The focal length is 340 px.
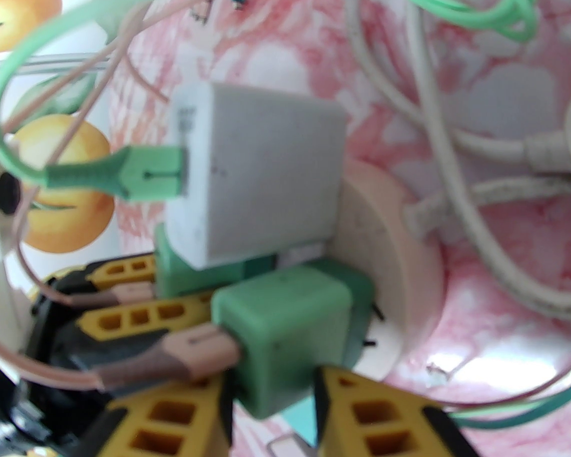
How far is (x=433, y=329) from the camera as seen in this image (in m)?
0.12

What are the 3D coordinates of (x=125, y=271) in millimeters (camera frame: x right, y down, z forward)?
(-76, 21, 145)

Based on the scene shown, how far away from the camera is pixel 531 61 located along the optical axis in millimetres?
73

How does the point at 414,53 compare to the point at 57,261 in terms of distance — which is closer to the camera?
the point at 414,53

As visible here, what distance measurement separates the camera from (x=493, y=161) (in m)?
0.09

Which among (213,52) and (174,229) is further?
(213,52)

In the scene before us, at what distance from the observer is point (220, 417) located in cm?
6.6

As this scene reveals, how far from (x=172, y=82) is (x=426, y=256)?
0.905 feet

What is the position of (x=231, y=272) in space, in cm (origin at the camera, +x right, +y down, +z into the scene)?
(-2.1, 1.7, 12.7)

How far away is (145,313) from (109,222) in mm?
578

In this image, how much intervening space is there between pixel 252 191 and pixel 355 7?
0.10m

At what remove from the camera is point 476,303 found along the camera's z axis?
0.10 metres

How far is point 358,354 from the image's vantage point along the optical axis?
10.8 cm

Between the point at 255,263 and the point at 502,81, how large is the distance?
112mm

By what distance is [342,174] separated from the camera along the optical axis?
10.8 centimetres

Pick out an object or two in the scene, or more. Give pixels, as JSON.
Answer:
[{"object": "pink cable", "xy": [206, 352]}]

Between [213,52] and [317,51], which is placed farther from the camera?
[213,52]

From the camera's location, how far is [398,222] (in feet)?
0.32
